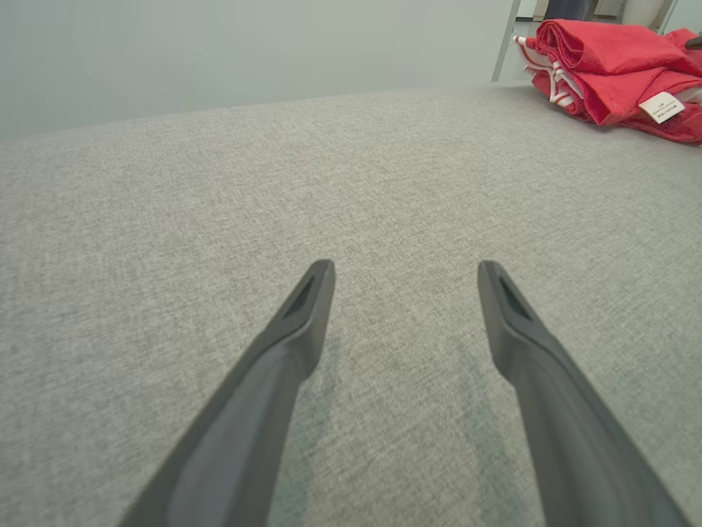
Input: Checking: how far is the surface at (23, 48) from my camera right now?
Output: 43 cm
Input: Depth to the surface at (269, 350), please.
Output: 7 cm
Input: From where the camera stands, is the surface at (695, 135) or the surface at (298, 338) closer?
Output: the surface at (298, 338)
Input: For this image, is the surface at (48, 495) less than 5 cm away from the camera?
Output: no
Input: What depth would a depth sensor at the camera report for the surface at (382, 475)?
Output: 9 cm
